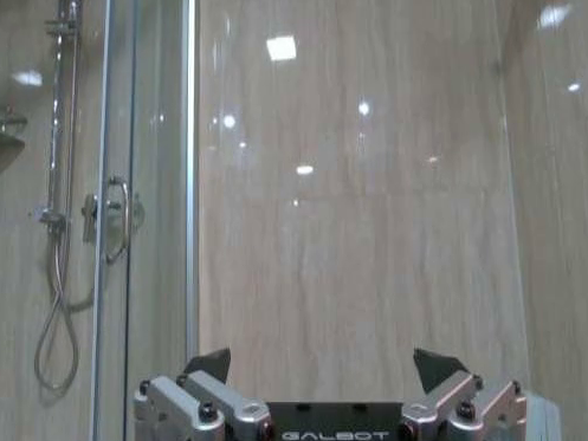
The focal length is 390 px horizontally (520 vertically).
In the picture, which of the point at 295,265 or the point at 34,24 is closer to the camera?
the point at 295,265

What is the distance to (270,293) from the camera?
1.33 metres

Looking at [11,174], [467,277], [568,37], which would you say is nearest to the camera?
[568,37]

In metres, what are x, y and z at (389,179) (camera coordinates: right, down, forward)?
(0.337, -0.110, 1.346)

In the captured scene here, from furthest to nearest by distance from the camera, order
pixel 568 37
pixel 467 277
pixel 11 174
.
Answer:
pixel 11 174
pixel 467 277
pixel 568 37

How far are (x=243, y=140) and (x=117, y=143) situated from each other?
503 mm

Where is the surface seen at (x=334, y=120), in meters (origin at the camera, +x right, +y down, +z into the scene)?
(0.146, -0.273, 1.393)

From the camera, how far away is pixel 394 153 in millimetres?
1357

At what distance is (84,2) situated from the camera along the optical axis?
1.52 meters

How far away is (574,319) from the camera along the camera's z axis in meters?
0.97

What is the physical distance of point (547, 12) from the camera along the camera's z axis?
3.496 ft

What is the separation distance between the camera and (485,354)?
123.4 cm

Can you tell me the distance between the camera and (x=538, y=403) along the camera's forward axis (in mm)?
1067

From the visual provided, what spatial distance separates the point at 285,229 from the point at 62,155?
34.40 inches

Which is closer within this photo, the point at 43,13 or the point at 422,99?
the point at 422,99

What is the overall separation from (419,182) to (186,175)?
81.6 cm

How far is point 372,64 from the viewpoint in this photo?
140.8cm

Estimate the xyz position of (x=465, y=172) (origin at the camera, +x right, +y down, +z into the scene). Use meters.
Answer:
(0.597, -0.127, 1.324)

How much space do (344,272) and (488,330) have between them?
0.49 m

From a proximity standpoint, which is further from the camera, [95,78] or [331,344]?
[95,78]

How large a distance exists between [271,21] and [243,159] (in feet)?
1.35

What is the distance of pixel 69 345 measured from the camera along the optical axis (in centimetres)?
136.0

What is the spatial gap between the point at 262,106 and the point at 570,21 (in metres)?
0.94
